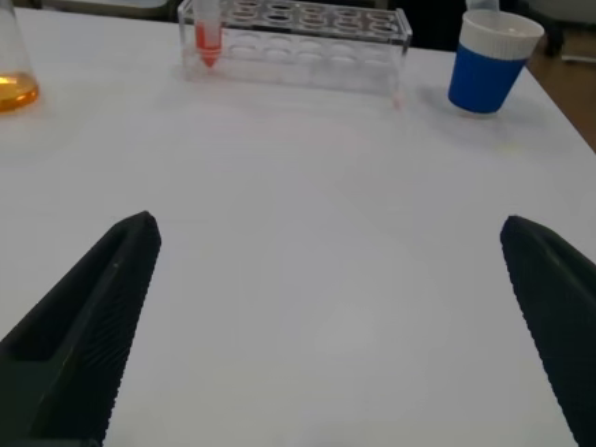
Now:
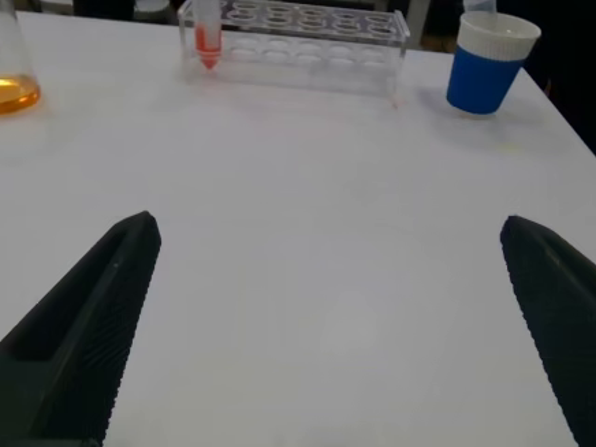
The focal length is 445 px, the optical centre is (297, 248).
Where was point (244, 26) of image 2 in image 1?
[244, 24]
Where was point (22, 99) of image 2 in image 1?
[20, 97]
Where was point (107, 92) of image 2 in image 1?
[106, 90]
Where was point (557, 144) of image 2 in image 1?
[559, 143]
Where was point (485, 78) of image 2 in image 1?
[488, 77]
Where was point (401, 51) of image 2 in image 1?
[402, 49]
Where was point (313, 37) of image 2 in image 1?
[314, 35]
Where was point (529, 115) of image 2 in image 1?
[532, 114]
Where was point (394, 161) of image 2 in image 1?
[395, 161]
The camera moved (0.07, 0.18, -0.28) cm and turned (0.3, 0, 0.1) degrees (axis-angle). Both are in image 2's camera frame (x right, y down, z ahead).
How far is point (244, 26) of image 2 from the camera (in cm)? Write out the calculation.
Same point in image 1: (244, 24)
Lens distortion: small
With the camera's turn undone = (244, 24) rotated by (-0.3, 0, -0.1) degrees = (244, 27)
Shift in y = 27 - 26 = 1 px, too small to triangulate
Depth by eye: about 47.9 cm
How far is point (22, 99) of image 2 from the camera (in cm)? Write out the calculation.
Same point in image 1: (20, 97)
Lens distortion: small
With the camera's turn undone = (20, 97) rotated by (-0.3, 0, -0.1) degrees = (20, 100)
Shift in x = 20 - 22 = -2 px, too small to triangulate
Depth by eye: about 42.4 cm
